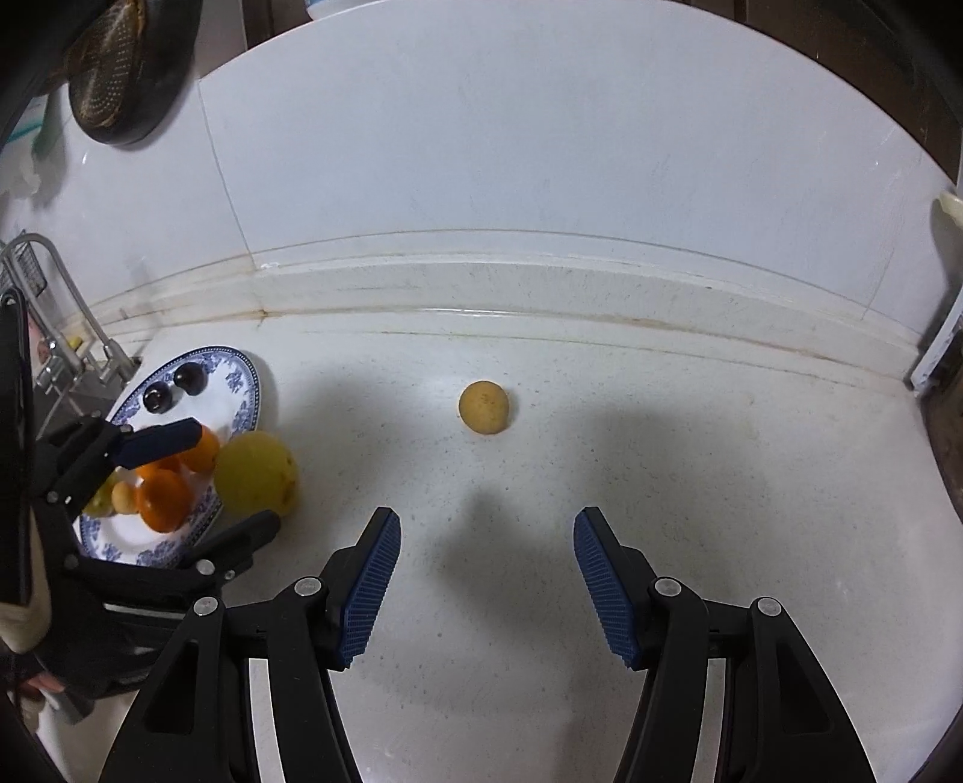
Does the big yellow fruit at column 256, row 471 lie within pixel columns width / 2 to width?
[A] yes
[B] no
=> [B]
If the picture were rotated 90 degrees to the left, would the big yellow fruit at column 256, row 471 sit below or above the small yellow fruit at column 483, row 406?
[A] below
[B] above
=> [A]
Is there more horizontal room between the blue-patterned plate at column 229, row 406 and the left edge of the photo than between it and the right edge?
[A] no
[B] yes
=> [A]
